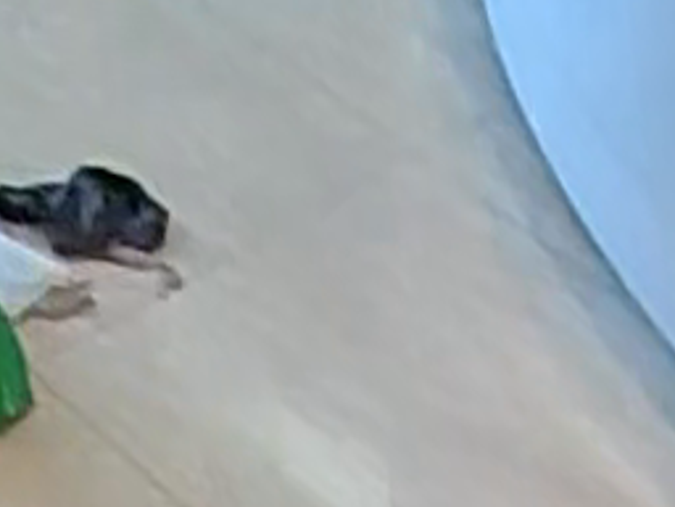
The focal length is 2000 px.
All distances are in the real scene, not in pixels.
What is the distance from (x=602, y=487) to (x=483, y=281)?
5.47 inches

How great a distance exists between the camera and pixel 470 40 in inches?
46.72

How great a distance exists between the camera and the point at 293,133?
3.559ft

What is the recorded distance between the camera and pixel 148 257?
1.051m

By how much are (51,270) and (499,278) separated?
0.238m

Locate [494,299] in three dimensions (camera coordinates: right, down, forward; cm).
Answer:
(8.4, 2.5, 106.5)

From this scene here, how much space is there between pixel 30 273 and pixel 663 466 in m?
0.338

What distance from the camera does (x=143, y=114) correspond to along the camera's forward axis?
3.431 ft

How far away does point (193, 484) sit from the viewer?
3.200 feet

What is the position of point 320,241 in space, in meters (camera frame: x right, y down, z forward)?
(-0.009, -0.006, 1.083)

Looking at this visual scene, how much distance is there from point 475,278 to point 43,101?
0.248 m

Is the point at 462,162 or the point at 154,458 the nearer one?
the point at 154,458

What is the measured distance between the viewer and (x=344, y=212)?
43.13 inches

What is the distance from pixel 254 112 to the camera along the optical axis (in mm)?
1105

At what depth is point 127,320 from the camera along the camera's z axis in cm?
103.0

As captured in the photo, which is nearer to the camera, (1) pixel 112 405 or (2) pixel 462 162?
(1) pixel 112 405

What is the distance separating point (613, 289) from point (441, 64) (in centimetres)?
19.6

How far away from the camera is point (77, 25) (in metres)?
1.045

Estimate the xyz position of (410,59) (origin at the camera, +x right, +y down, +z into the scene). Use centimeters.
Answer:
(4.4, -11.7, 120.1)

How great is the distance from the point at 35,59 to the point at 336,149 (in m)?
0.175
